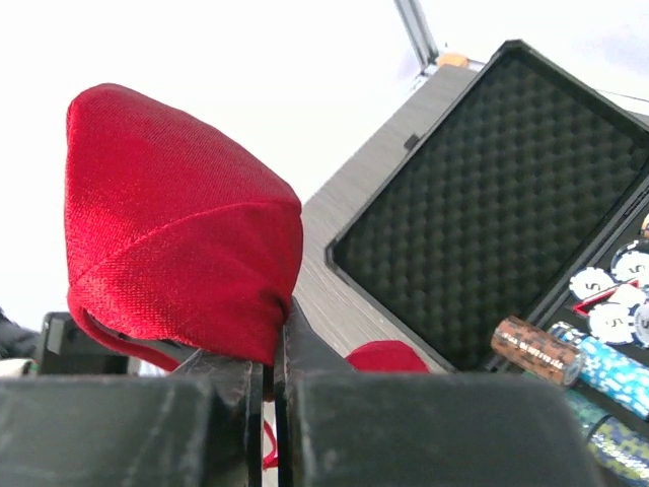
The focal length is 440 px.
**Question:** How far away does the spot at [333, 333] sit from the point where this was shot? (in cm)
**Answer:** 63.7

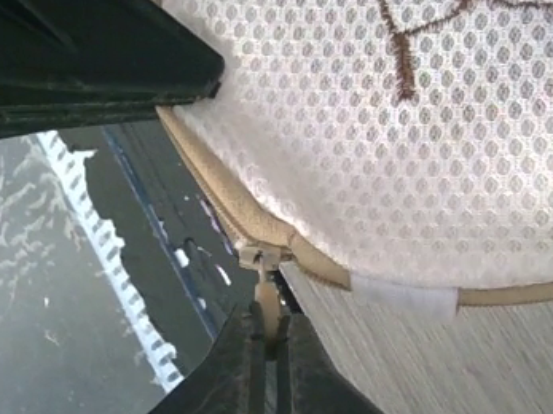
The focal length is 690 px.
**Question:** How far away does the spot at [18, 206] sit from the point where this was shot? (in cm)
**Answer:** 50.9

